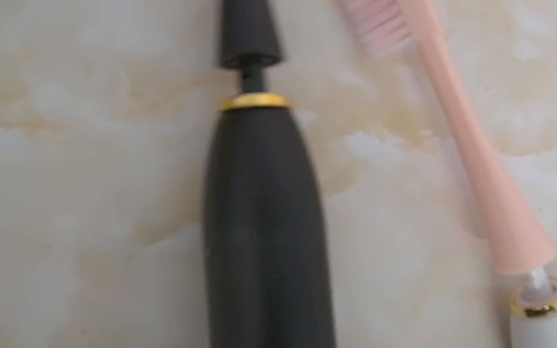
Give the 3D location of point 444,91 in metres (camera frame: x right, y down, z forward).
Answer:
(0.037, -0.017, 0.106)

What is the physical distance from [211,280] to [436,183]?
0.203 feet

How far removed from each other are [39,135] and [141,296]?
0.034 metres

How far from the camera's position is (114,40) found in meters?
0.095

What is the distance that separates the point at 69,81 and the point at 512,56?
4.21 inches

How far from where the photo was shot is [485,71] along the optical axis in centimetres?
12.2

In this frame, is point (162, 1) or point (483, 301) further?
point (483, 301)

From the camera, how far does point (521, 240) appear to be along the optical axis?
10.6 centimetres

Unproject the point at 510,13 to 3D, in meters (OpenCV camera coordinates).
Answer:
(0.061, -0.040, 0.126)

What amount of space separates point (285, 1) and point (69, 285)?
7.0cm

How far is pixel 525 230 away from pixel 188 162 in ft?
0.246

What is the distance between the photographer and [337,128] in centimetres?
10.9

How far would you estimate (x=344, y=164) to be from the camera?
109 millimetres

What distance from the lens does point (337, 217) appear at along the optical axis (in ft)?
0.354

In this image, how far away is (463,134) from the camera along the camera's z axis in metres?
0.108

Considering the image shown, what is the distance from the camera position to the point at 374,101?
0.112 metres

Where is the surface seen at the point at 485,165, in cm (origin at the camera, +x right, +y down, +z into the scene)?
(4.7, -0.2, 10.7)

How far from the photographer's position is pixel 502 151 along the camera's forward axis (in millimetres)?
123

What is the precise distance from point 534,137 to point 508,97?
1.3cm

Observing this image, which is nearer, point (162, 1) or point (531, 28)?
point (162, 1)
